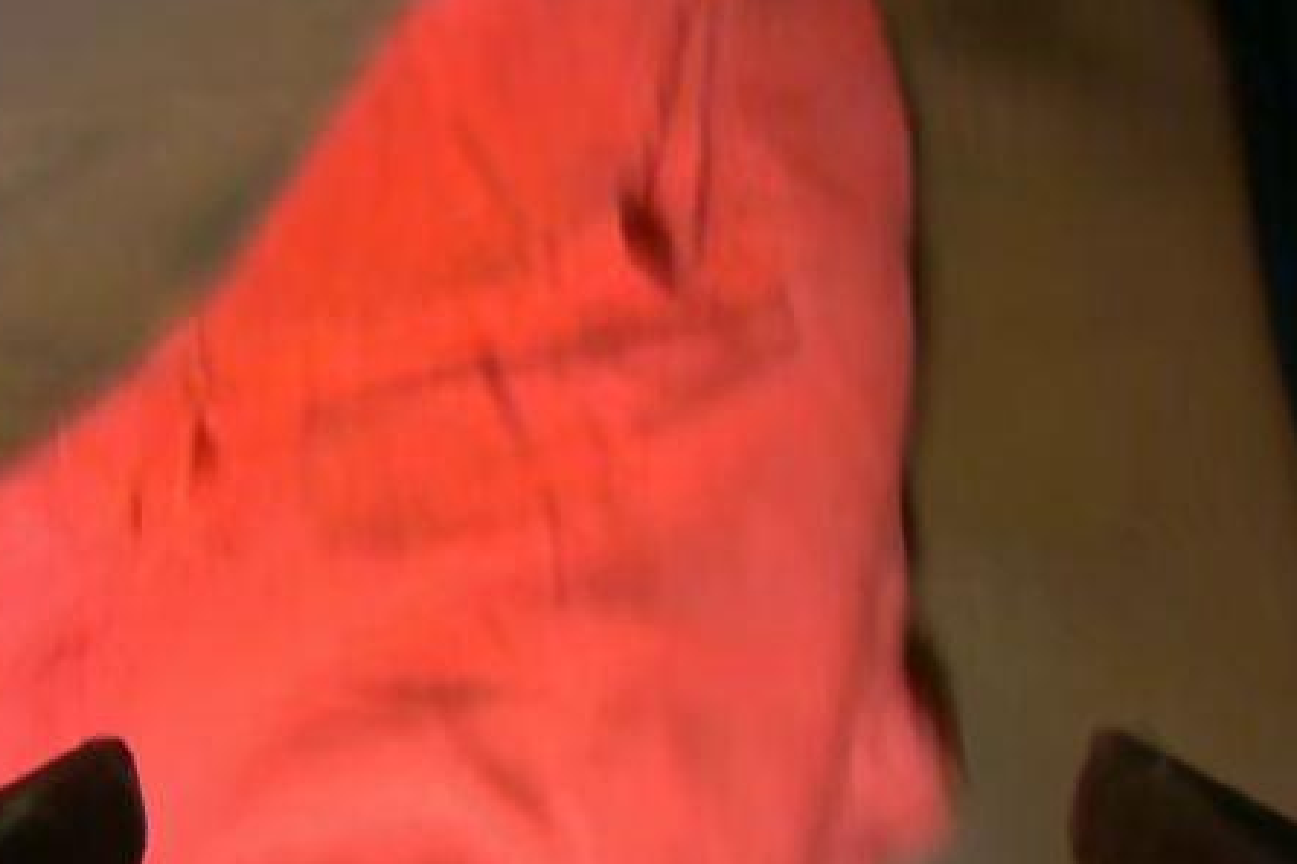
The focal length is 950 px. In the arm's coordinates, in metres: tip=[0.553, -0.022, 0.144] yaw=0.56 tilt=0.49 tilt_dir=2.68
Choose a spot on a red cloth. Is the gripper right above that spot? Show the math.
Red cloth: pixel (449, 557)
Where the gripper would land: (762, 596)
Gap right in the image: about -0.084 m
Gap up in the image: about 0.008 m
Image right, in the arm's axes = (cos(yaw), sin(yaw)) = (cos(0.56), sin(0.56)) = (0.847, 0.531)
Image up, in the arm's axes = (-sin(yaw), cos(yaw)) = (-0.531, 0.847)
Move = gap right * image right + gap up * image up = -0.084 * (0.847, 0.531) + 0.008 * (-0.531, 0.847) = (-0.075, -0.038) m
Target = tip + move = (0.553, -0.022) + (-0.075, -0.038) = (0.478, -0.060) m
Length of the move = sqrt((-0.075)^2 + (-0.038)^2) = 0.084 m
Lined up (within 0.02 m)? 0.084 >= 0.02, so no
